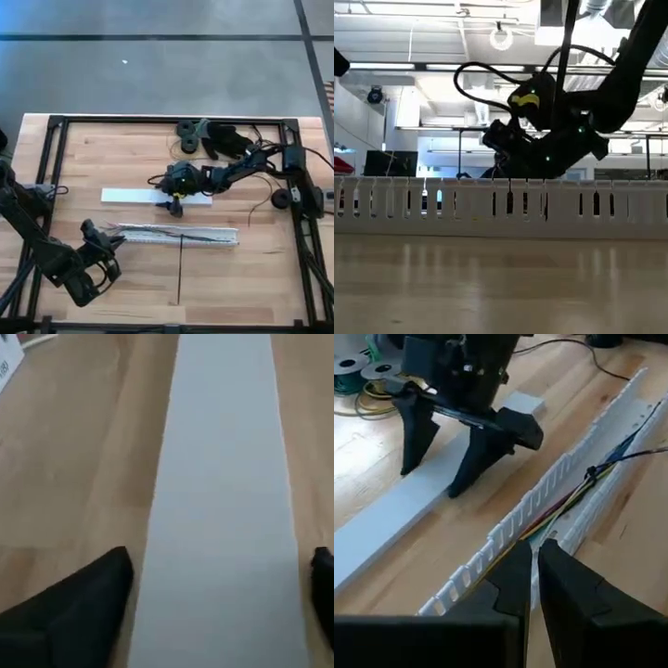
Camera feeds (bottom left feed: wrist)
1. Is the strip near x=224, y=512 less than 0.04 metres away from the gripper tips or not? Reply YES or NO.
YES
